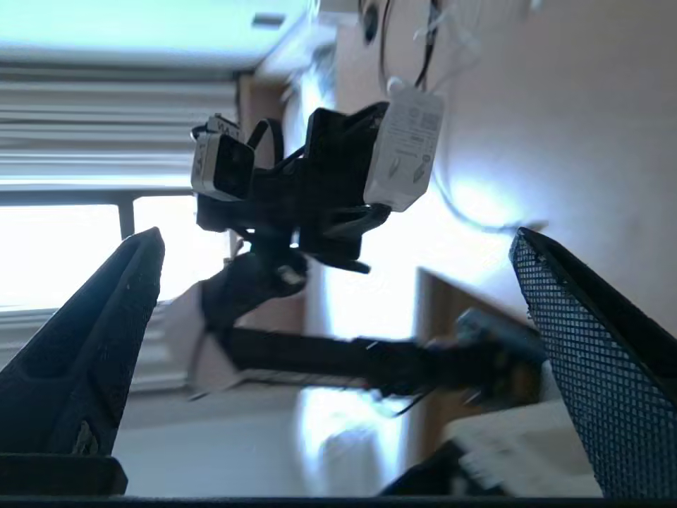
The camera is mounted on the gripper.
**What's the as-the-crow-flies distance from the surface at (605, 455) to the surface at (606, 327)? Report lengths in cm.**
About 2.3 cm, straight-line.

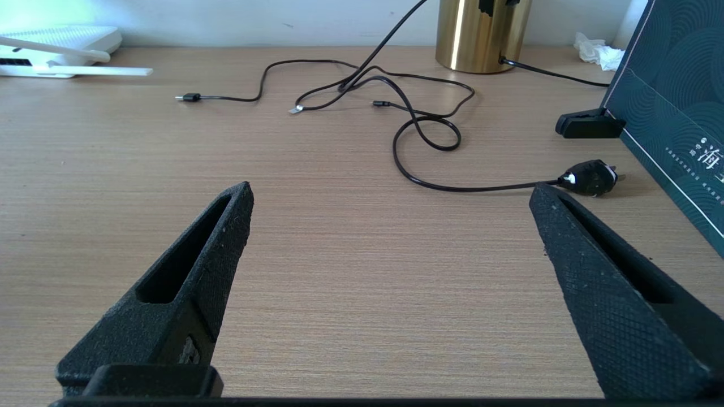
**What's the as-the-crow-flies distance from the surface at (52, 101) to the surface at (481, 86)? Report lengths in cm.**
About 56.1 cm, straight-line.

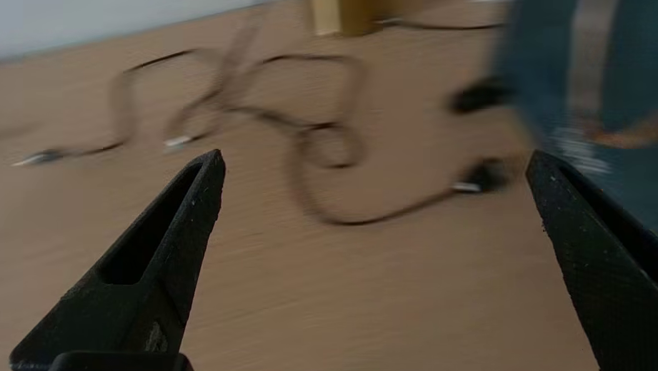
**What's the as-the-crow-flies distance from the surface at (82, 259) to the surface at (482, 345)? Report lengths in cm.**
About 36.0 cm, straight-line.

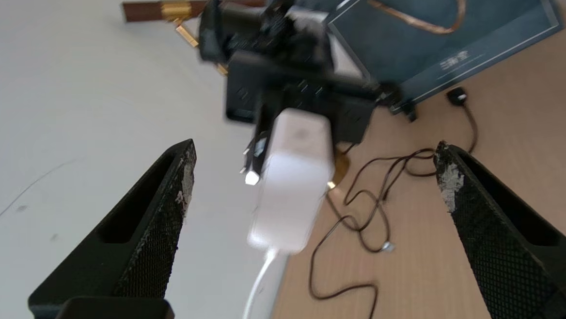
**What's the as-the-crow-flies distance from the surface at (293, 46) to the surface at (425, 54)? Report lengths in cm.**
About 47.9 cm, straight-line.

